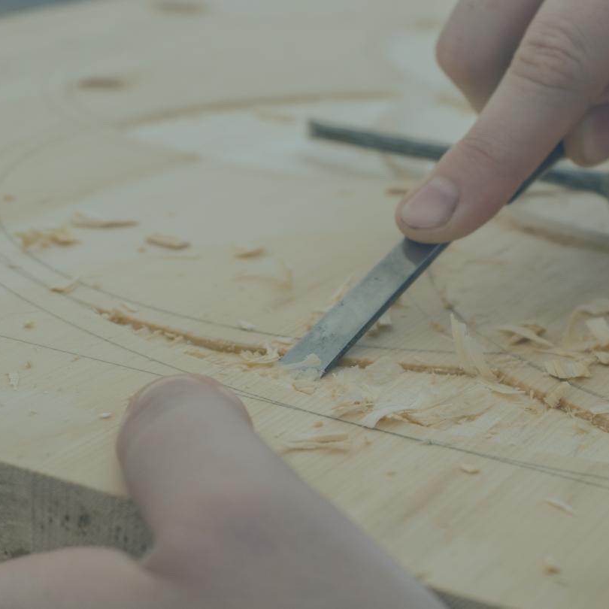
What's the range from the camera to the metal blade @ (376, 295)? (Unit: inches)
That's 14.2in.
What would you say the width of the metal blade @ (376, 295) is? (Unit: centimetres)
Close to 1.0cm.
